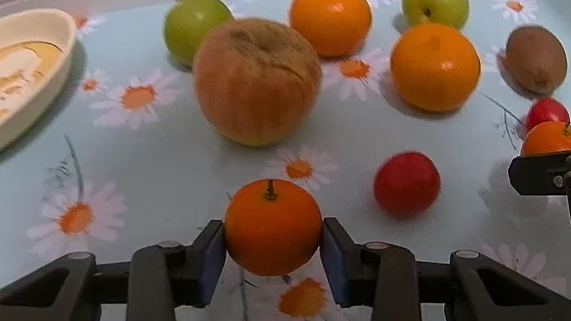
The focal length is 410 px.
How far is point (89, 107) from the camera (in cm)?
27.7
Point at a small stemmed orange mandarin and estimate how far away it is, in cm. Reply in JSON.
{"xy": [274, 227], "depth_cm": 13.7}
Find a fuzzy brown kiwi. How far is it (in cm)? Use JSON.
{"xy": [537, 58], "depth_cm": 23.8}
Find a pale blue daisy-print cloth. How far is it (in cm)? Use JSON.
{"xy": [144, 174], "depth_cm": 23.0}
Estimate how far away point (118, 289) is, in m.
0.093
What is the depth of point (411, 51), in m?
0.232
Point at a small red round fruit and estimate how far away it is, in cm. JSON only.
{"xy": [407, 182], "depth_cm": 18.5}
